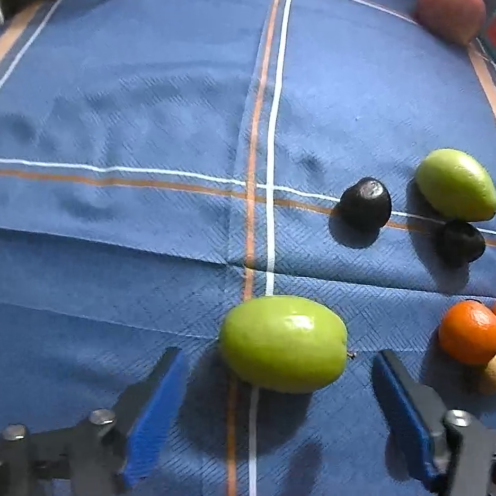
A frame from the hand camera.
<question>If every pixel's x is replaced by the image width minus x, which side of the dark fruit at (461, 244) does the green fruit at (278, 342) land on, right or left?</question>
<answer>right</answer>
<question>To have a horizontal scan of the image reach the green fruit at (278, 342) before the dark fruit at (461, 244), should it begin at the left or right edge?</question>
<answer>left</answer>
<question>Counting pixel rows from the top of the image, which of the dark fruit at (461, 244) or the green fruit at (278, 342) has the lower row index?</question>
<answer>the dark fruit</answer>
